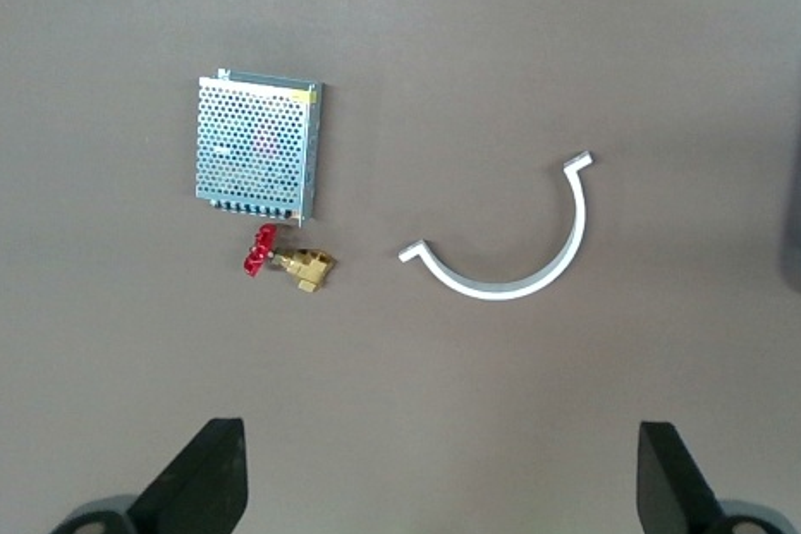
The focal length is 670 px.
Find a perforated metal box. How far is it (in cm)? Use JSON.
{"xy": [258, 121], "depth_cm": 58.5}
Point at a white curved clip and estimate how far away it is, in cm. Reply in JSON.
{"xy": [495, 292], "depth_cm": 62.4}
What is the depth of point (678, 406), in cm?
66.5
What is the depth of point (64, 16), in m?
0.61
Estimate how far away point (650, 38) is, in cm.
58.7
